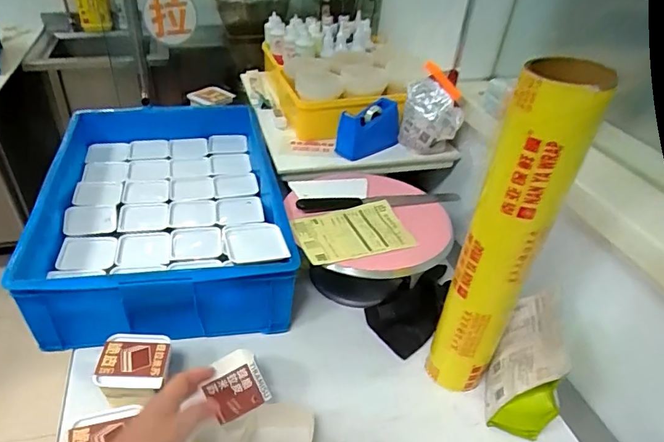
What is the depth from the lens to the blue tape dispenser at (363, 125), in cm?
96.6
